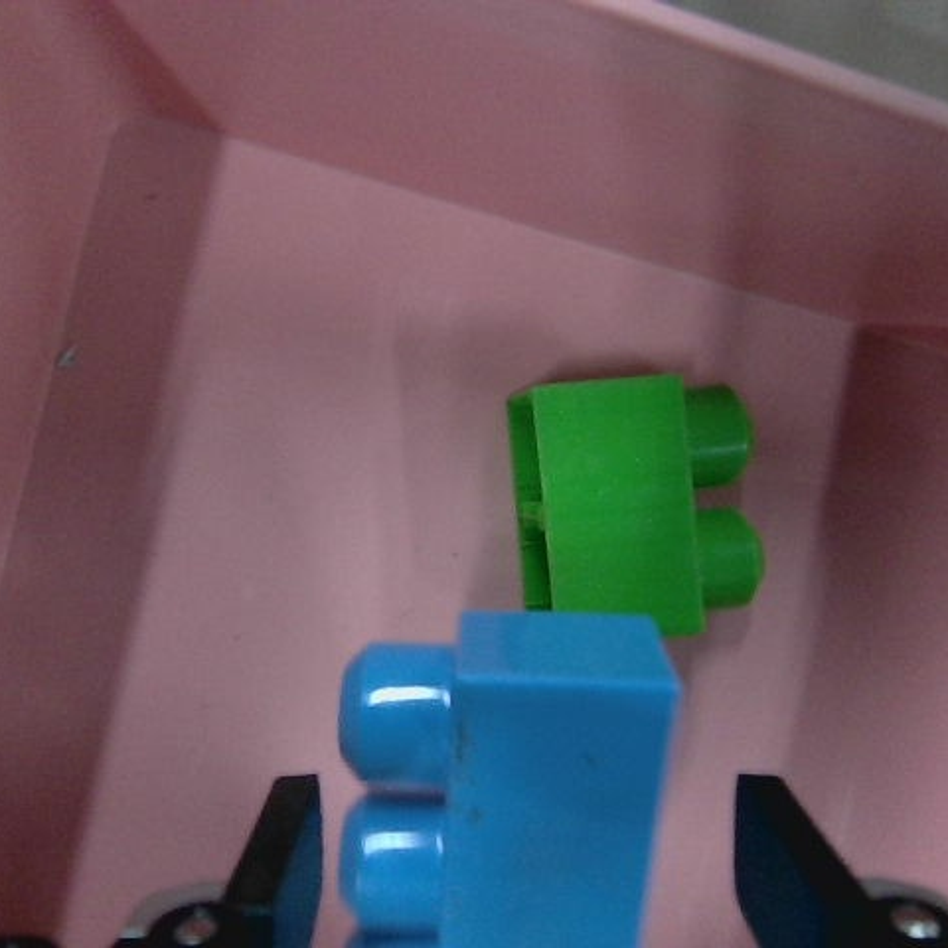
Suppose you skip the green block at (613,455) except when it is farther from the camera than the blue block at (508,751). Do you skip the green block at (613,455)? no
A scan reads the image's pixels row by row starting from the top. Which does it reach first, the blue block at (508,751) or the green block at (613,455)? the green block
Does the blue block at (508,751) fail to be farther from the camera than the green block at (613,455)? yes
